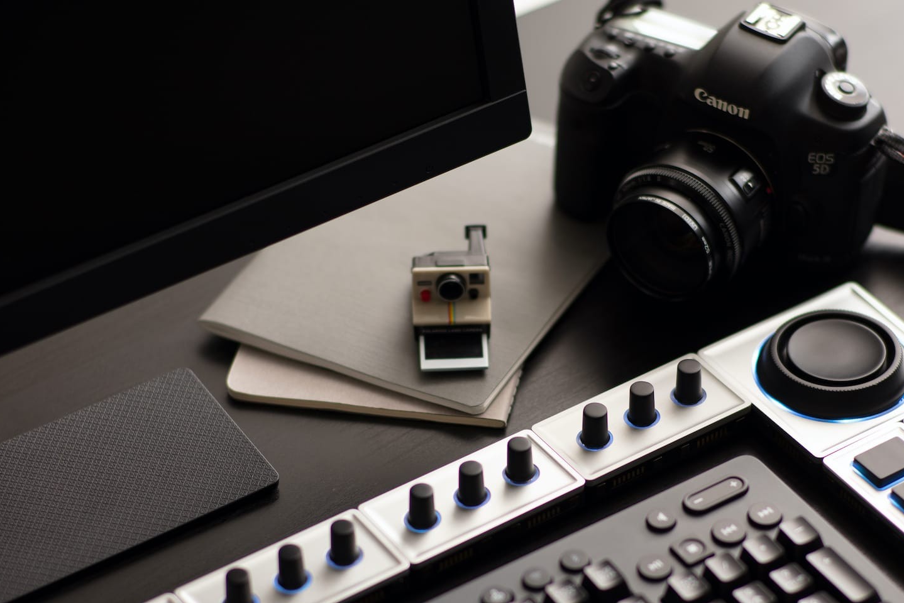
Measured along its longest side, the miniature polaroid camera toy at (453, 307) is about 6.6 cm.
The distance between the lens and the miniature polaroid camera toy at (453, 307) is 94.4 cm.
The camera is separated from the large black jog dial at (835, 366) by 91.8 cm.
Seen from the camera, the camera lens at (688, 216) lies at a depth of 92.8 cm.
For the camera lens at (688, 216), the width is 7.8 cm.
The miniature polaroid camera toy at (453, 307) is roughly 3.6 cm across.
